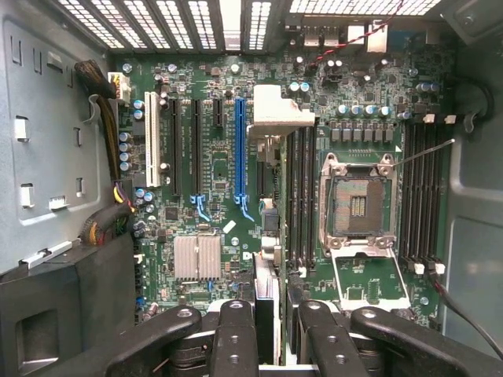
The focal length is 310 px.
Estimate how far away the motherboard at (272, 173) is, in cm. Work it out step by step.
True span ≈ 31.6 cm
Edge pixels: (121, 165), (446, 183)
Span in pixels = √((446 − 121)² + (183 − 165)²) = 325 px
Distance = focal length × true span / span in pixels = 310 × 31.6 / 325 = 30.1 cm
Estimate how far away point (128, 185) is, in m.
0.287
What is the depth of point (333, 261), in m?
0.285
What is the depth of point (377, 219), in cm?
30.5
